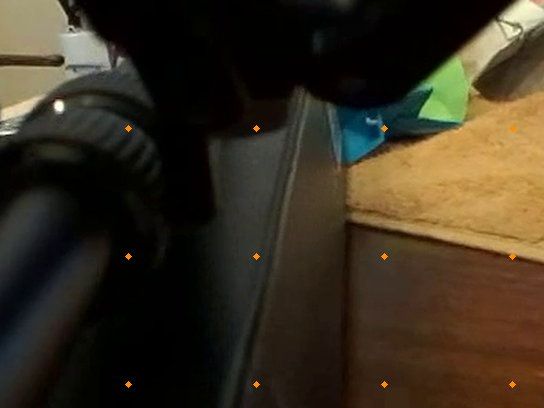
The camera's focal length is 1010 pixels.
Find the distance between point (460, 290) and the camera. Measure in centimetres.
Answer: Point (460, 290) sits about 33 centimetres away.
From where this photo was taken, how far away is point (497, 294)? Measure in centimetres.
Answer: Its depth is about 32 centimetres.
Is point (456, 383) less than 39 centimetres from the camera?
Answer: Yes.
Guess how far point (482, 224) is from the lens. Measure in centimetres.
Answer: About 37 centimetres from the camera.
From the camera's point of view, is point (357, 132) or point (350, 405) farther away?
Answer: That's point (357, 132).
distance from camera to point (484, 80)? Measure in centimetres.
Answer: Depth: 55 centimetres.
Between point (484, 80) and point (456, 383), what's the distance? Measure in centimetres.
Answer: Approximately 31 centimetres.
